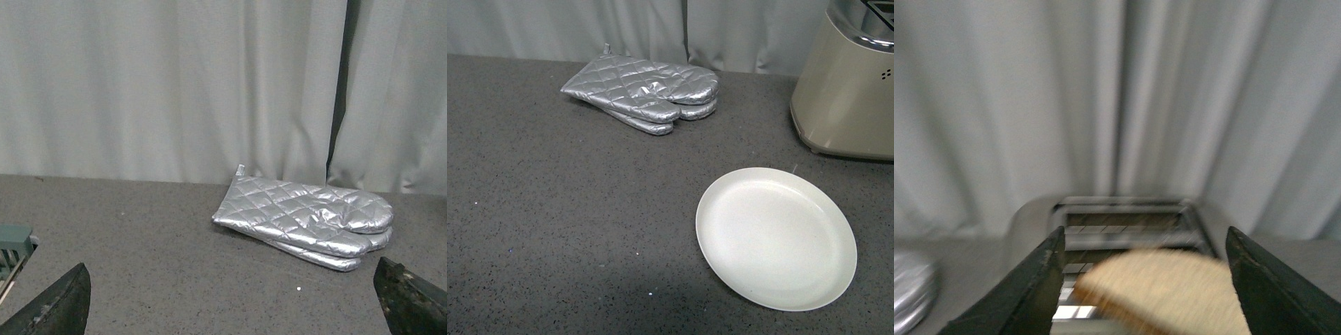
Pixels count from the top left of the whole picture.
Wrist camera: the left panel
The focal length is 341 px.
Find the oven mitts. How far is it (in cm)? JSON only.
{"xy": [308, 224], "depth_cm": 49.4}
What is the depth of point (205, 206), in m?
0.59
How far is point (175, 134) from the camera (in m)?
0.60
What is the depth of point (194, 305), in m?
0.41
